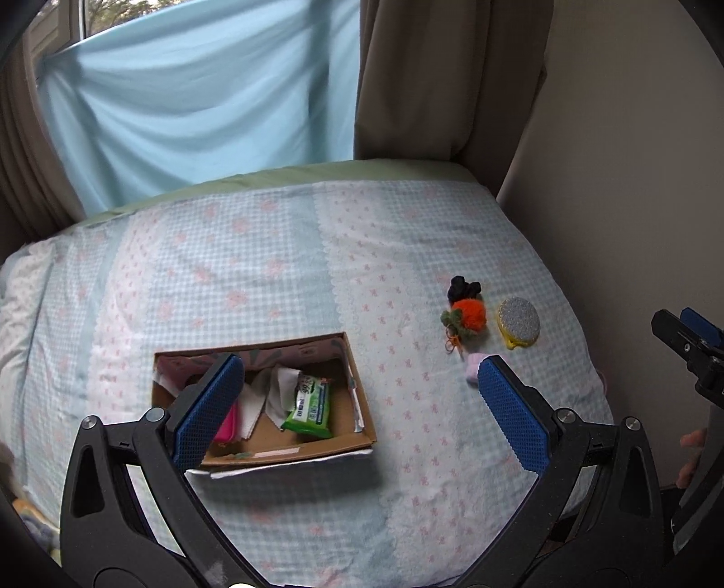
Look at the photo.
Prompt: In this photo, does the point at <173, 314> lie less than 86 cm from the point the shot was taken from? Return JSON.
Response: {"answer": true}

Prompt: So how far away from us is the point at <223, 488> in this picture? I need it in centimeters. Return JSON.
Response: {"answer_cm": 30.6}

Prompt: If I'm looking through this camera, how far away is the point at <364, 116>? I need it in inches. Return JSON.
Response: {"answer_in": 29.0}

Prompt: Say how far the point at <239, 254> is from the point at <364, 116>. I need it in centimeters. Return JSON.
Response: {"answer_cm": 53.7}

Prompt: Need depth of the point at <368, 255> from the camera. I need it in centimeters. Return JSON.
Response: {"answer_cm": 59.9}

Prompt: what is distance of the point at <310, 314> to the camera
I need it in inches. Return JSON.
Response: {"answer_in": 20.2}

